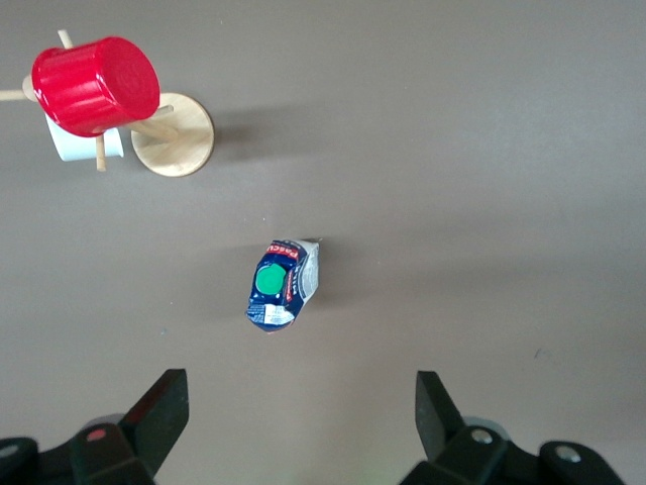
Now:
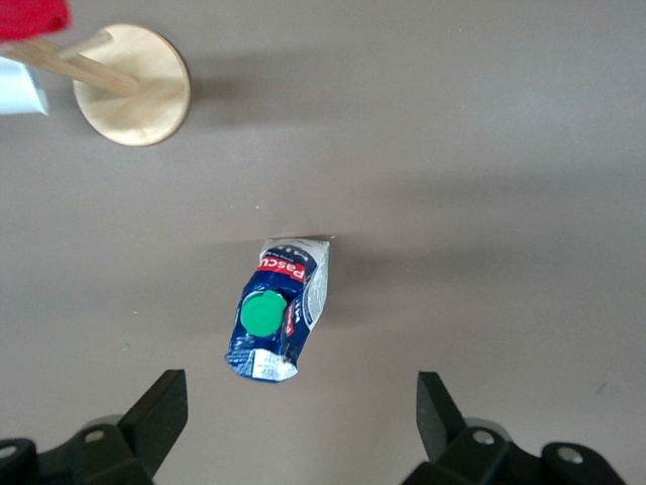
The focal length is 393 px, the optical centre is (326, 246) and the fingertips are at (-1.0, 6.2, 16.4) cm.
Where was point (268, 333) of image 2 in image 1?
[274, 292]
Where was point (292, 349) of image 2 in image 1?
[291, 309]
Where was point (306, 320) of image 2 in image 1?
[301, 295]
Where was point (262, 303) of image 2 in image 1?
[270, 272]
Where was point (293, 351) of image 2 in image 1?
[291, 310]
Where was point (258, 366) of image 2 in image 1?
[268, 316]
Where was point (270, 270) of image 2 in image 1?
[274, 252]
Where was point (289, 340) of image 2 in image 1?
[288, 303]
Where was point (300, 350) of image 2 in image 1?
[297, 313]
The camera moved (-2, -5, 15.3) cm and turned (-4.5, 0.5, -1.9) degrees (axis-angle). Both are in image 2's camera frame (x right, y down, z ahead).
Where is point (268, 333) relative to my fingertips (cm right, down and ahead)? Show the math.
Match in image 1: (274, 292)
Lens distortion: small
Without the rotation = (274, 292) rotated by (4.5, -0.5, 1.9) degrees = (270, 259)
Disparity in y = 259 - 333 = -74 px
Pixels from centre = 259 - 246 = 13 px
Depth = (focal length × move down - pixels from centre × move ahead) / disparity = (393 × (-5) - 13 × 15.3) / (-74) = (-1965 - 198.9) / (-74) = -2163.9 / (-74) = 29.2 cm
Right of the camera = (x - centre x) × depth / focal length = (268 - 326) × 29.2 / 393 = -4.3 cm
Down from the camera = (y - centre y) × depth / focal length = (333 - 246) × 29.2 / 393 = 6.5 cm
Offset = (right, down, depth) - fingertips = (-4.3, 6.5, 29.2) - (-1.0, 6.2, 16.4) = (-3.3, 0.3, 12.8) cm
Is that point where the fingertips would close? no
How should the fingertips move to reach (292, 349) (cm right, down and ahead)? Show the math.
Match in image 1: (291, 309)
Lens distortion: small
Without the rotation = (291, 309) rotated by (4.5, -0.5, 1.9) degrees = (286, 276)
Disparity in y = 276 - 349 = -73 px
Pixels from centre = 276 - 246 = 30 px
Depth = (focal length × move down - pixels from centre × move ahead) / disparity = (393 × (-5) - 30 × 15.3) / (-73) = (-1965 - 459) / (-73) = -2424 / (-73) = 33.2 cm
Right of the camera = (x - centre x) × depth / focal length = (292 - 326) × 33.2 / 393 = -2.9 cm
Down from the camera = (y - centre y) × depth / focal length = (349 - 246) × 33.2 / 393 = 8.7 cm
Offset = (right, down, depth) - fingertips = (-2.9, 8.7, 33.2) - (-1.0, 6.2, 16.4) = (-1.9, 2.5, 16.8) cm
Is that point where the fingertips would close? no
